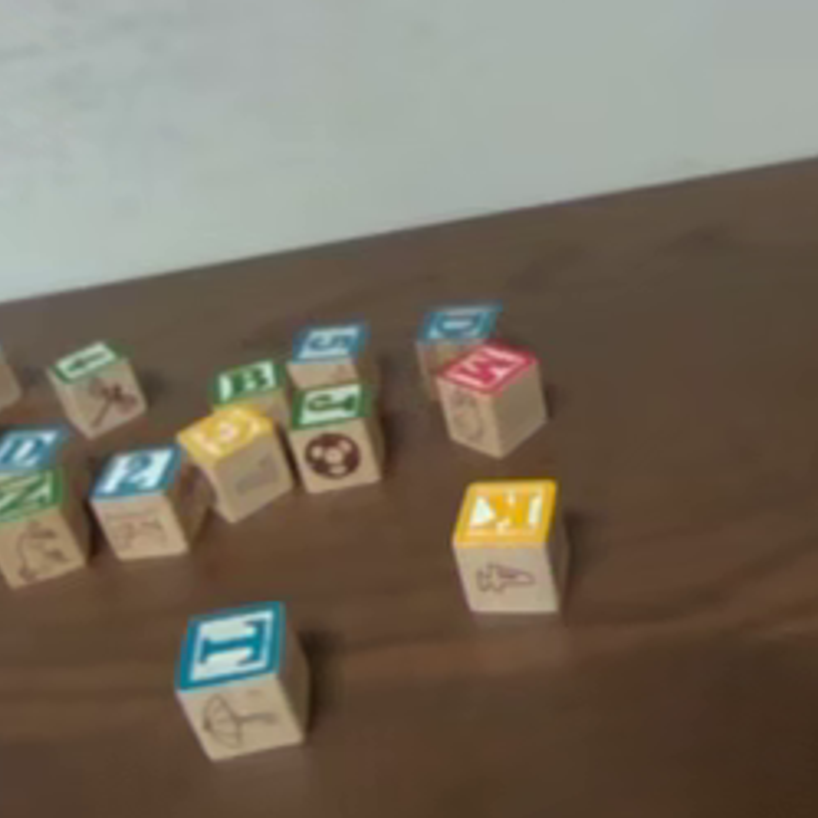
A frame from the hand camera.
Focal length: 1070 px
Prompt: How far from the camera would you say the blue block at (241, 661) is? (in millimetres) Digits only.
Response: 305

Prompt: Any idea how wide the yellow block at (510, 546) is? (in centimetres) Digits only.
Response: 3

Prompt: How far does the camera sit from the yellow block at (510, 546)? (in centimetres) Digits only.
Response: 33

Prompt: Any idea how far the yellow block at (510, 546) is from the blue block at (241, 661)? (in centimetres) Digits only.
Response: 9

